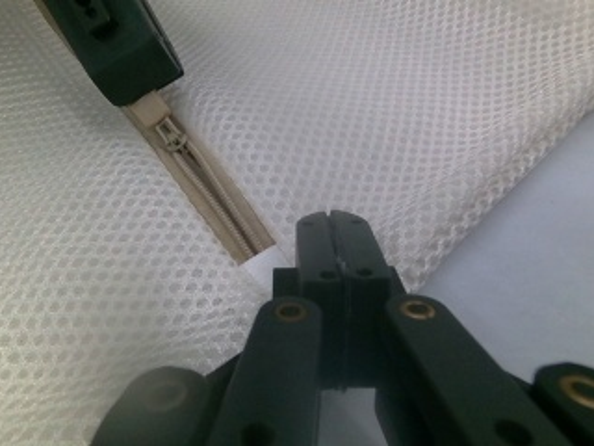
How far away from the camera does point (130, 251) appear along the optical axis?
9.6 centimetres

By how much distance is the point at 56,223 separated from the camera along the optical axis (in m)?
0.10

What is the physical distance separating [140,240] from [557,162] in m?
0.14

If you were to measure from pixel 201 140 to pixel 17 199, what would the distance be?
0.05m

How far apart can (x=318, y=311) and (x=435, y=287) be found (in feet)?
0.15

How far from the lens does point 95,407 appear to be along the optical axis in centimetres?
8.2

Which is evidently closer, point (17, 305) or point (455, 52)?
point (17, 305)

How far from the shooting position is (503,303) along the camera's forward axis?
0.377 feet

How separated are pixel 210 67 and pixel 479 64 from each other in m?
0.10

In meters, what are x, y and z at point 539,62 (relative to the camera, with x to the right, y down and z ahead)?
(0.089, -0.059, 0.148)

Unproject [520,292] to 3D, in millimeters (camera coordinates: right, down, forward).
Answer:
(64, 20, 116)

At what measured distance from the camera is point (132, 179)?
0.11m

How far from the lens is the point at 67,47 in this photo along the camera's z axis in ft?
0.50

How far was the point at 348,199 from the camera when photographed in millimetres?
111

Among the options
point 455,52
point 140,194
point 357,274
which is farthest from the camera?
point 455,52

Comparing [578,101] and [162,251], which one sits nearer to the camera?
[162,251]

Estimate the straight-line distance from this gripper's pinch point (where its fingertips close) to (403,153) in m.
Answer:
0.04

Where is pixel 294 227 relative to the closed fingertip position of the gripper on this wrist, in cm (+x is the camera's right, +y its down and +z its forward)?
(-0.8, -0.5, -1.1)

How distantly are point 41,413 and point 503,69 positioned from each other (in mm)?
174

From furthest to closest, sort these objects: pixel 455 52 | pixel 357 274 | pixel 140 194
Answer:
1. pixel 455 52
2. pixel 140 194
3. pixel 357 274

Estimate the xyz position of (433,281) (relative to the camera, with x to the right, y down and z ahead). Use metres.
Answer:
(0.034, 0.015, 0.101)

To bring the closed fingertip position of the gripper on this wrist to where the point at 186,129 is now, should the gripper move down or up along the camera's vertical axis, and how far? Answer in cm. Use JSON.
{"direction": "up", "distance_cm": 3.5}

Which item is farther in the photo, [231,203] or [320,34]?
[320,34]

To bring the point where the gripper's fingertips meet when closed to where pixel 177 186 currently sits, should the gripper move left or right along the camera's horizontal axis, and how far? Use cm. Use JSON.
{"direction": "left", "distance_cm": 4.0}

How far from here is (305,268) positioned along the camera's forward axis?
3.09 inches

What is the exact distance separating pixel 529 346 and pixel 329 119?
0.09 meters

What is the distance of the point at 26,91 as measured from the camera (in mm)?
140
